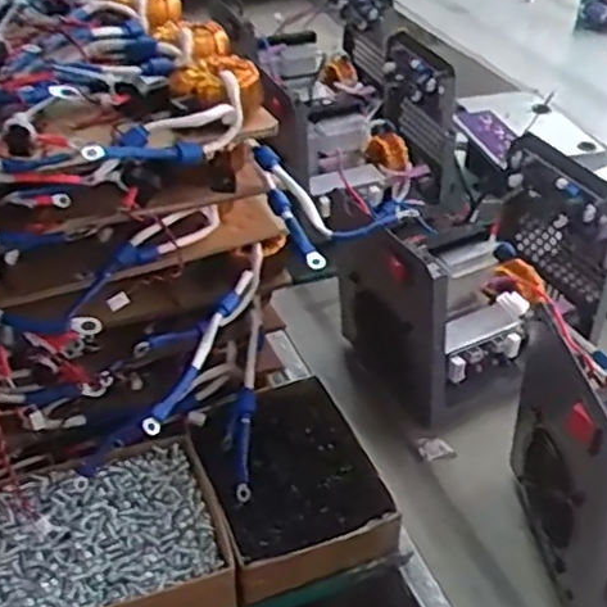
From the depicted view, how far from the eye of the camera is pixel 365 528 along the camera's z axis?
0.581m

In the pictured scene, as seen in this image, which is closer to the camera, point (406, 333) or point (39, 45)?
point (39, 45)

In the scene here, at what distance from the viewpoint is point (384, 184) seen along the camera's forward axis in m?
0.953

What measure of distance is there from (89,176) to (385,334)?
329 millimetres

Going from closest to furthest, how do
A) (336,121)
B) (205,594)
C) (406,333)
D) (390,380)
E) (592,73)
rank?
(205,594) → (406,333) → (390,380) → (336,121) → (592,73)

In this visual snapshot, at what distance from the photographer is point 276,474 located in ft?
2.125

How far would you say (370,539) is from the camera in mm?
585

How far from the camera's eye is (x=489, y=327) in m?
0.745

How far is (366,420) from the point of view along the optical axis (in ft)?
2.478

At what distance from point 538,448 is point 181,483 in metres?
0.278

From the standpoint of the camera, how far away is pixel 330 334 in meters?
0.864

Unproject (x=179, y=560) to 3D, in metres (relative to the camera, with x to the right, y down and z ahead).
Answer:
(-0.092, 0.189, 0.574)

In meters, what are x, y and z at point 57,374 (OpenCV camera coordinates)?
(-0.191, 0.055, 0.605)

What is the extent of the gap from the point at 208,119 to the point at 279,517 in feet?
1.005

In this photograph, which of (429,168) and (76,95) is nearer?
(76,95)

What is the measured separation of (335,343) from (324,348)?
0.014 meters

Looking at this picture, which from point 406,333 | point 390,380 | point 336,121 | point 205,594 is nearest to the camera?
point 205,594

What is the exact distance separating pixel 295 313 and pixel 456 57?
91.1 cm

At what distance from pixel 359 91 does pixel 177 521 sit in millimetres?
792

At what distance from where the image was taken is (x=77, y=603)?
542mm

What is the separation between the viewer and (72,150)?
0.496m

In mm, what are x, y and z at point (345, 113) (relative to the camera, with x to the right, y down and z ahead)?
(52, -233, 971)
